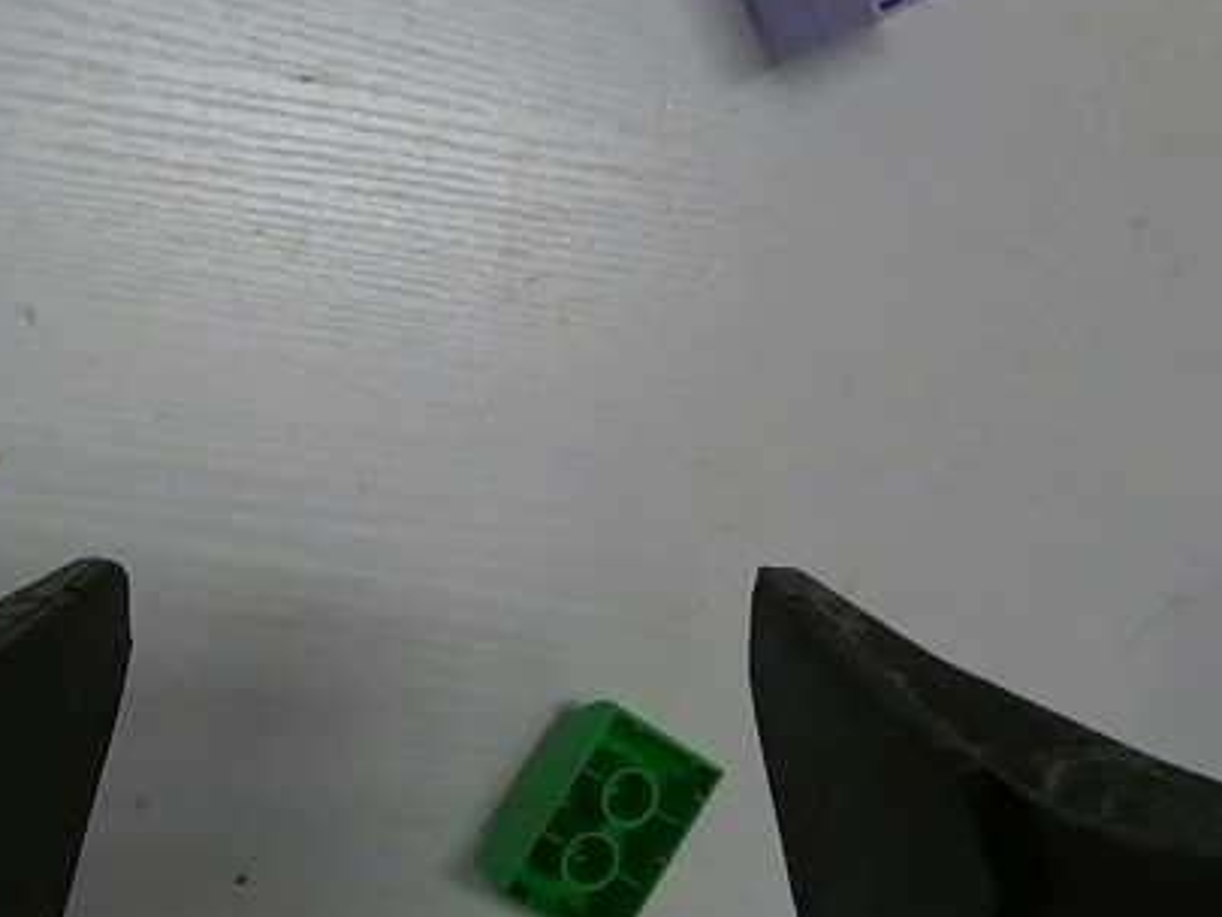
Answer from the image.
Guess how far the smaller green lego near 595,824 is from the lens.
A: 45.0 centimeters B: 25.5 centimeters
B
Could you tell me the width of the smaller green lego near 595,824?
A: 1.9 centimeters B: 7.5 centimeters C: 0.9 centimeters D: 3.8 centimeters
D
